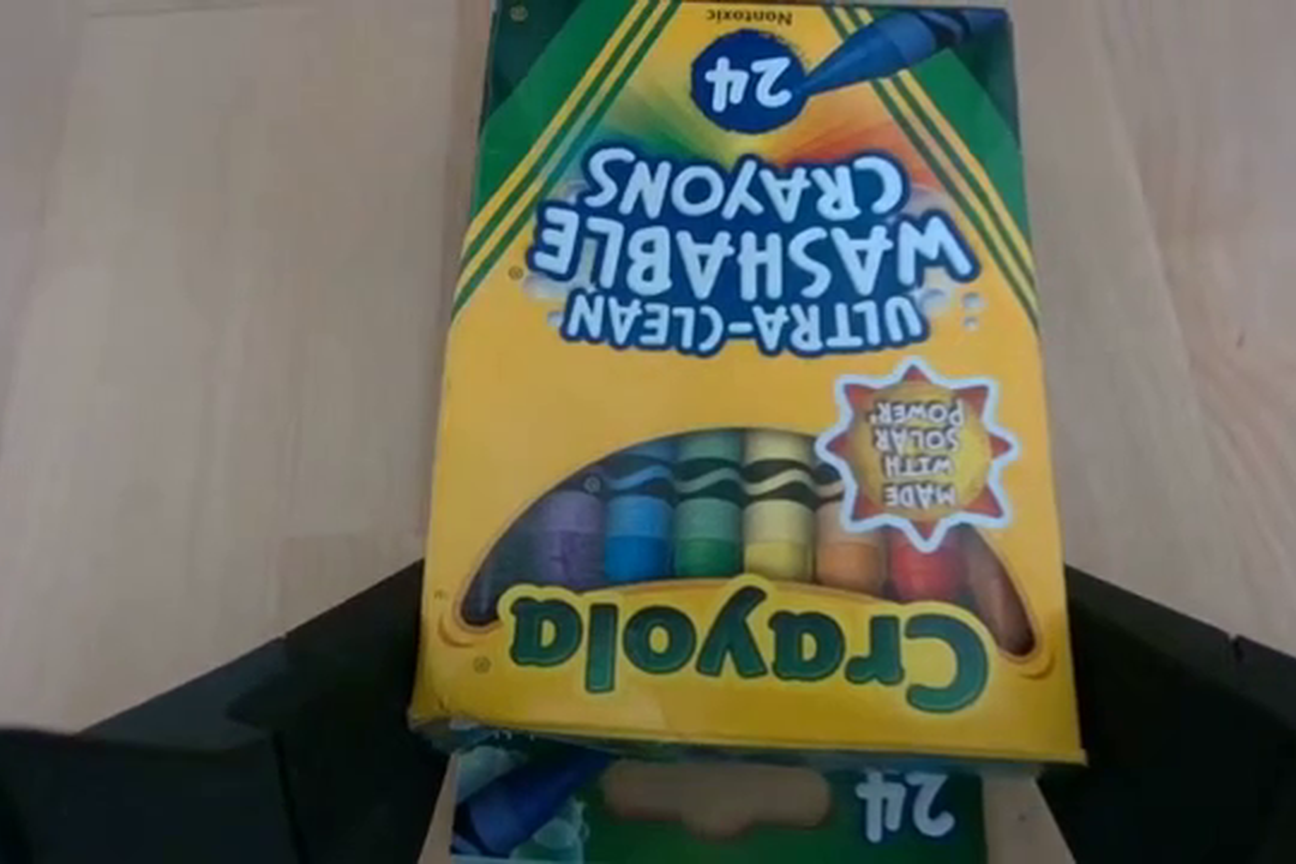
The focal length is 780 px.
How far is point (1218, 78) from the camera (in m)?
0.133
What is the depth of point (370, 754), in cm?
7.3
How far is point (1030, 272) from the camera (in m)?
0.092
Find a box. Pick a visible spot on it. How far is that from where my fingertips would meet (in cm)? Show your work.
Where the fingertips would meet: pixel (721, 569), depth ≈ 10.9 cm
Box: pixel (742, 361), depth ≈ 9.1 cm
Ahead = object depth - fingertip depth = 9.1 - 10.9 = -1.8 cm
Right of the fingertips ≈ 0.1 cm
Down from the fingertips ≈ -2.7 cm
Total distance = √(ahead² + right² + down²) = √((-1.8)² + 0.1² + (-2.7)²) = 3.2 cm
